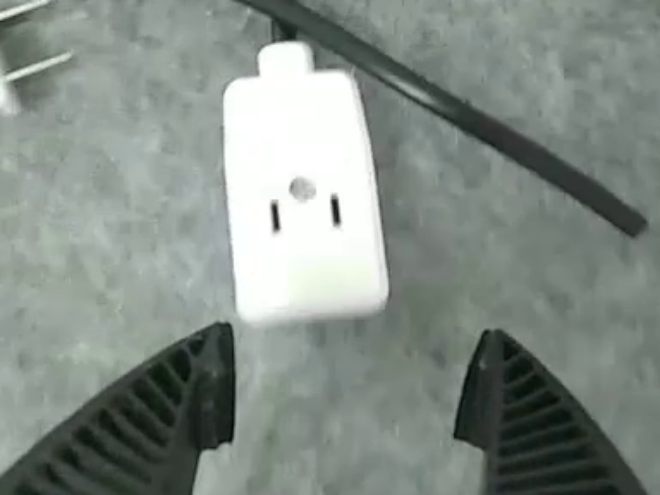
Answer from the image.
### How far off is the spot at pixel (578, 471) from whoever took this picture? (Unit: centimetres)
Roughly 9.6 cm.

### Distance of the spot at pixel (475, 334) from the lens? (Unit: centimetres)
17.9 cm or so.

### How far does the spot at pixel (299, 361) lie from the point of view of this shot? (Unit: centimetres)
It's 17.4 cm away.

